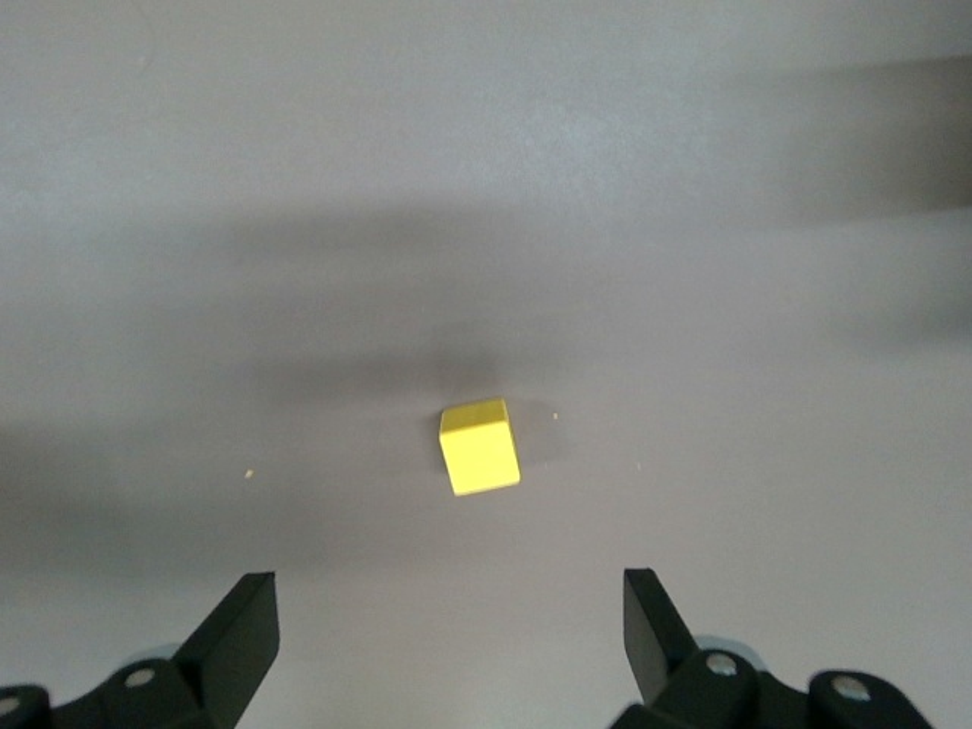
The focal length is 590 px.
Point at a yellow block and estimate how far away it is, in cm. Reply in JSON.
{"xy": [474, 432], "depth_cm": 41.7}
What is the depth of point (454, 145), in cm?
40.0
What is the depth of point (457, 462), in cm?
42.3
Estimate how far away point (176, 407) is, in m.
0.453
